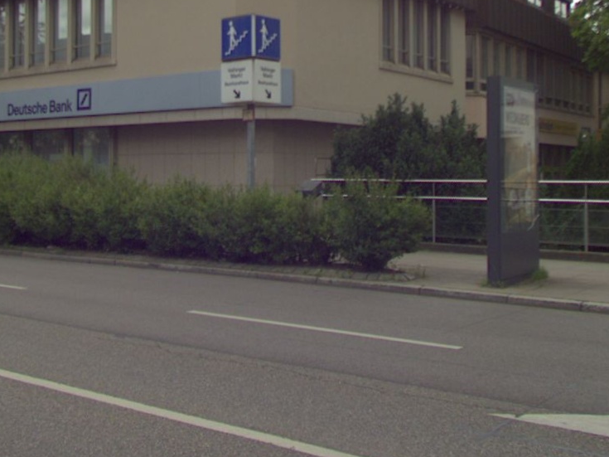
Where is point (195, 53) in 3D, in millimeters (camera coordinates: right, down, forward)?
(-2781, -4313, 20620)

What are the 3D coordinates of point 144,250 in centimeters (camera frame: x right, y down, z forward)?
(-287, 40, 1466)

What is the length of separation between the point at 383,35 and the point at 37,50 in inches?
420

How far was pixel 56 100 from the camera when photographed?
2357cm

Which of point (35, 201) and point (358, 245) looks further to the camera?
point (35, 201)

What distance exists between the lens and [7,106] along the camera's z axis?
979 inches

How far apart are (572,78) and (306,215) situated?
33992 millimetres

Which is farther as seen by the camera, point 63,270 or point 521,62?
point 521,62

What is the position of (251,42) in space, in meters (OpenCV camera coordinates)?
(-0.89, -3.01, 13.66)

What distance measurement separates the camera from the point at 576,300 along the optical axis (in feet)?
31.9

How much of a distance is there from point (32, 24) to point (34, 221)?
11679mm

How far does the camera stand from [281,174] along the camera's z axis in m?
21.4

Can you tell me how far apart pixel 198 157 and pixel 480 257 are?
9.16 m

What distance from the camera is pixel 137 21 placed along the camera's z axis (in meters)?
21.7

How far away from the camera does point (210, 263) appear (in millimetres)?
13173

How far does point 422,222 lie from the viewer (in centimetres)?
1153

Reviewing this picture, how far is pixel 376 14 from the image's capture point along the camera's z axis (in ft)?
77.6

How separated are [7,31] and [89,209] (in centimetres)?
1321

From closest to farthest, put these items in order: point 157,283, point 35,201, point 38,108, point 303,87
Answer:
point 157,283
point 35,201
point 303,87
point 38,108

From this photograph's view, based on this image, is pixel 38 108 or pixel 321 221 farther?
pixel 38 108

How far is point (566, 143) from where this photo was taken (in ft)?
133

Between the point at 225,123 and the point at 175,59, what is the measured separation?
212 centimetres

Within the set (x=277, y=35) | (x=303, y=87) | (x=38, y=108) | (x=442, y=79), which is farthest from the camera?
(x=442, y=79)
